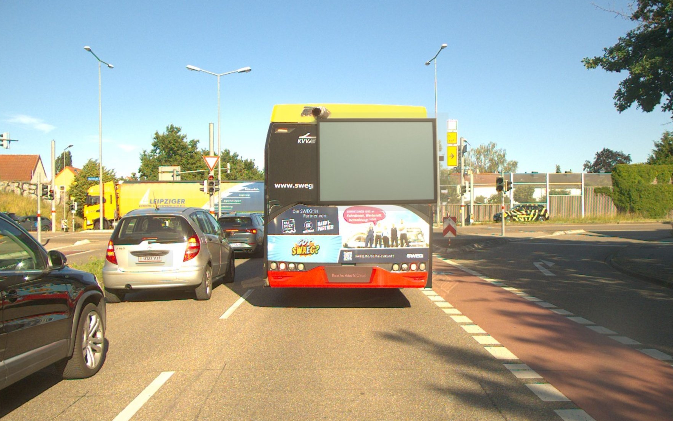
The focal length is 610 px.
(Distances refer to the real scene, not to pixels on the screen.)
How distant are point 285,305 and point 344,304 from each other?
0.95 meters

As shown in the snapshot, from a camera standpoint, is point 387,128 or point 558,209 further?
point 558,209

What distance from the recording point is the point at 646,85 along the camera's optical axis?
14.1 metres

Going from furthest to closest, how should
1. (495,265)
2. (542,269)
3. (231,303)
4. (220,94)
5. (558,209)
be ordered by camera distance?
(558,209)
(220,94)
(495,265)
(542,269)
(231,303)

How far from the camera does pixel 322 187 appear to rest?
29.6 feet

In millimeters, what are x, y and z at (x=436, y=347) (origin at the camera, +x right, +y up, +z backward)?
(1147, -1485, -6966)

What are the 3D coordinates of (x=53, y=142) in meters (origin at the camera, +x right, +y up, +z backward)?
(-20.26, 4.67, -44.47)

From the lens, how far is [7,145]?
37.1 metres

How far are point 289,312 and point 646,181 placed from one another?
6576 centimetres

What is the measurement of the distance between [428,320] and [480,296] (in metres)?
2.74

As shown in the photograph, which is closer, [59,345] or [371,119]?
[59,345]

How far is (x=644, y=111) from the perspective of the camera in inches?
585

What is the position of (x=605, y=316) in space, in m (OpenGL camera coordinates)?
(4.01, -1.51, -9.06)

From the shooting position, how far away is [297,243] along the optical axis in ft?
29.7

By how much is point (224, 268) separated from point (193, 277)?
203 centimetres

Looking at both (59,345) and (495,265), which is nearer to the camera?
(59,345)

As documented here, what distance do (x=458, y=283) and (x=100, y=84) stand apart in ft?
127

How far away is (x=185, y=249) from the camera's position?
34.0 feet

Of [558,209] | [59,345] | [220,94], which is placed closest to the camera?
[59,345]

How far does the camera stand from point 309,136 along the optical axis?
9.04 m

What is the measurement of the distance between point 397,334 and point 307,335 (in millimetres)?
1129

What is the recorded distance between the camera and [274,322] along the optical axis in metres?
8.50

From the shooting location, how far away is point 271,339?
7.36 metres
